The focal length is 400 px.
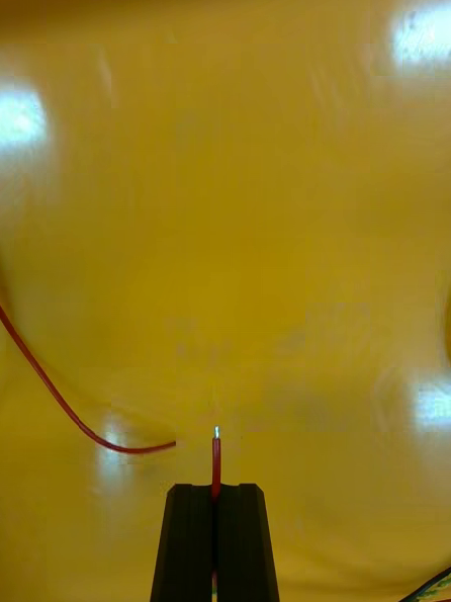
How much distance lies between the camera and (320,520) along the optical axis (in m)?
0.16

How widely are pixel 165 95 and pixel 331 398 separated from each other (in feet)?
0.36

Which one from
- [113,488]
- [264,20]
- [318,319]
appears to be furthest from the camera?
[113,488]

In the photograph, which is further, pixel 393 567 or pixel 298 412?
pixel 393 567

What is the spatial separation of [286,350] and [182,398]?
4.0 cm

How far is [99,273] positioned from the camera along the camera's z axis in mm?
124

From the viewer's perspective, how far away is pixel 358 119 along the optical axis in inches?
4.39

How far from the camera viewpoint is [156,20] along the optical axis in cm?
10.3

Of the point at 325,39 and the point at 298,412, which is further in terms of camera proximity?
the point at 298,412

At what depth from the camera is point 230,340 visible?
0.436ft

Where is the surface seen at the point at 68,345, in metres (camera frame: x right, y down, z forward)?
(-0.053, 0.015, 0.132)

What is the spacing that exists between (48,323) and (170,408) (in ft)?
0.17

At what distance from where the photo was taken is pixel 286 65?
0.11m

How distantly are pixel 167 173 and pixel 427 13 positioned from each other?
0.260 ft

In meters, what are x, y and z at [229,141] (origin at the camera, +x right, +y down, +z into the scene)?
(0.001, -0.045, 0.113)

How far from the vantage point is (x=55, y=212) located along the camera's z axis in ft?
0.39

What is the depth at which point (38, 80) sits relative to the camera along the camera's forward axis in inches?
4.19

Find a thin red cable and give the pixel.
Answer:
[217, 458]
